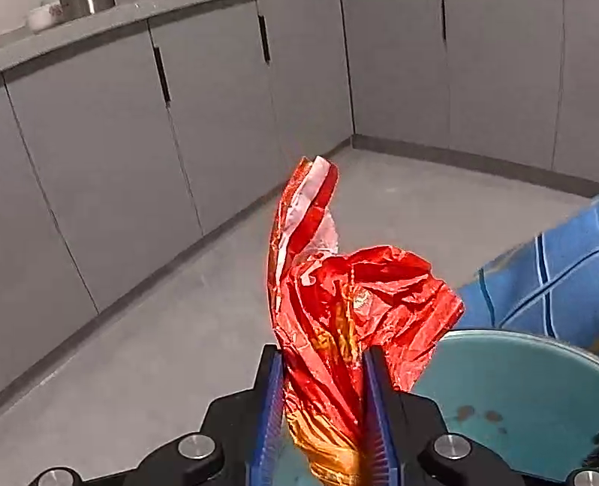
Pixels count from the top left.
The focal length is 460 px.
pixel (196, 218) depth from viewpoint: 1.32 meters
the teal bowl near (535, 391) distance to camera: 0.25 meters
pixel (234, 228) observed depth: 1.53 meters
viewer distance to pixel (568, 61): 1.18 meters
depth to pixel (240, 162): 1.40 meters
measured distance the teal bowl near (535, 391) to pixel (234, 228): 1.33 meters
estimated depth of pixel (347, 135): 1.84 meters
pixel (476, 473) depth: 0.07 meters
